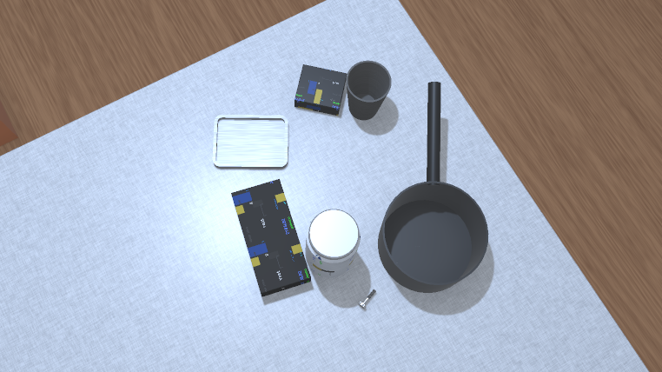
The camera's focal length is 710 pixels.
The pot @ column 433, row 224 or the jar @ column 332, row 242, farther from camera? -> pot
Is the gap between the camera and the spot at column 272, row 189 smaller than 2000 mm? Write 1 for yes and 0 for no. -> 1
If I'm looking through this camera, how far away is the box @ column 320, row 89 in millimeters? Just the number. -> 1258
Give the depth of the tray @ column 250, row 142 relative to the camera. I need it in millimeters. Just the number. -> 1253
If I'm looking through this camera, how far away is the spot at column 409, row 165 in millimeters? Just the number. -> 1256
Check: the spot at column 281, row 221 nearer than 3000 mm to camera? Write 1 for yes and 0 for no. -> 1
